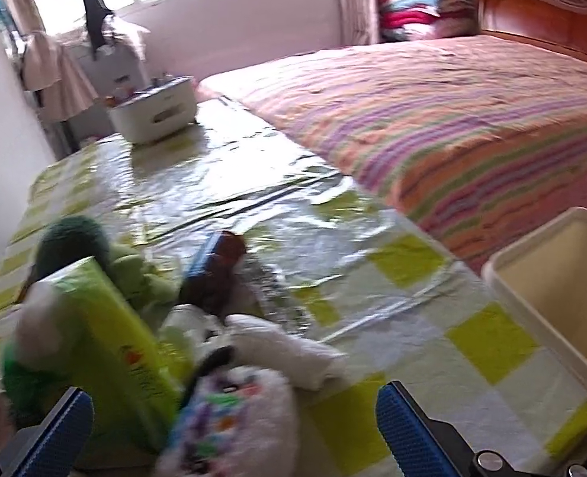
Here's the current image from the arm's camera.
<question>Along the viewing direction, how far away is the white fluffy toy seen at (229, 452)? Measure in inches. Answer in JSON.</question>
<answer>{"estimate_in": 5.8}</answer>
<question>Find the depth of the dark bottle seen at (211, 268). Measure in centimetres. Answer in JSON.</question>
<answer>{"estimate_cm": 28.4}</answer>
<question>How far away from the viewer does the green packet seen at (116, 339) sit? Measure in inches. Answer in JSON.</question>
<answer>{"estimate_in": 6.7}</answer>
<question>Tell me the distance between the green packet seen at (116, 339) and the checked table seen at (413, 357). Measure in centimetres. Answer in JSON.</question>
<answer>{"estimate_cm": 18.8}</answer>
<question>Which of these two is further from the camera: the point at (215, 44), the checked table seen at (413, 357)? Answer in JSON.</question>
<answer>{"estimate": "point at (215, 44)"}</answer>
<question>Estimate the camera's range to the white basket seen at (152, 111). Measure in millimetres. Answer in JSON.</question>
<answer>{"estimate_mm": 742}</answer>
